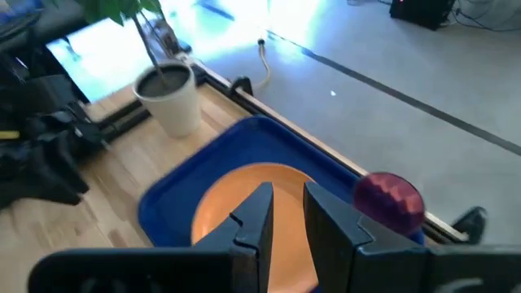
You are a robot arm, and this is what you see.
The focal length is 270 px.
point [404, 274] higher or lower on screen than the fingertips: lower
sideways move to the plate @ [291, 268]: 3.2 centimeters right
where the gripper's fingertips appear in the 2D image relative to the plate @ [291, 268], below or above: above
